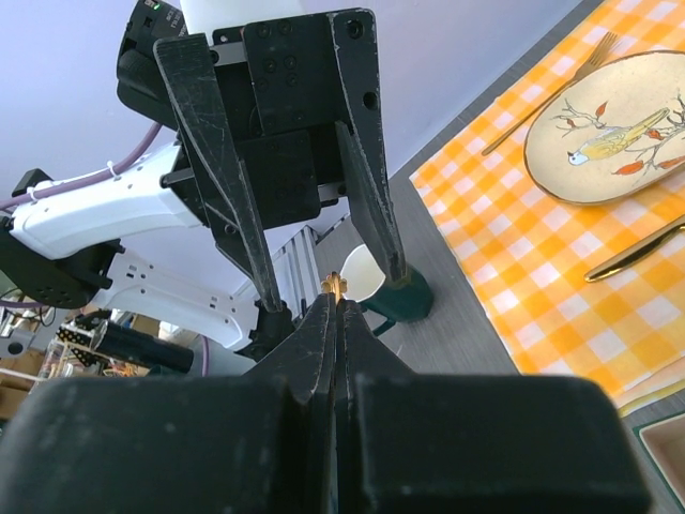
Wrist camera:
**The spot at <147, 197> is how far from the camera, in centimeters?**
Depth: 33.9 cm.

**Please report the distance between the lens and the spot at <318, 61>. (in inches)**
The spot at <318, 61> sits about 7.8 in away.

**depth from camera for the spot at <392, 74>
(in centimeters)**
Looks like 70.5 cm.

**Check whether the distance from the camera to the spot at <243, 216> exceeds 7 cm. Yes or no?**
Yes

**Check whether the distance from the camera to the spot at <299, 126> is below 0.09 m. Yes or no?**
No

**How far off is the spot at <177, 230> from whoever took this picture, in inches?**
Somewhere near 32.4 in.

